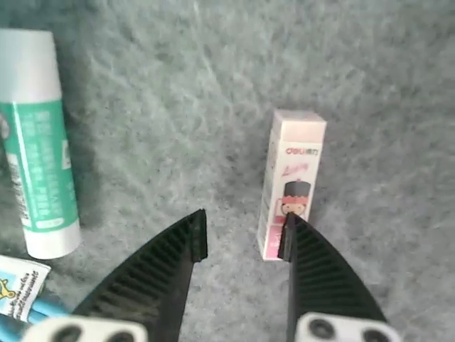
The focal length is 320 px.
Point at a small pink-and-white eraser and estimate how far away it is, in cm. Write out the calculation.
Location: (293, 178)
Edge pixels: (263, 182), (313, 190)
Apparent span = √((313 - 263)² + (190 - 182)²) = 51 px
Physical span ≈ 2.0 cm
Depth = focal length · physical span / apparent span = 320 · 2.0 / 51 = 12.5 cm
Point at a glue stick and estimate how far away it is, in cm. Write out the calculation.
Location: (39, 142)
Edge pixels: (20, 29), (51, 259)
Apparent span = √((51 - 20)² + (259 - 29)²) = 232 px
Physical span ≈ 8.3 cm
Depth = focal length · physical span / apparent span = 320 · 8.3 / 232 = 11.4 cm
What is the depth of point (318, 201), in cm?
13.7
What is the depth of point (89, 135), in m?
0.126
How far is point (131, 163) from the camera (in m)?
0.130
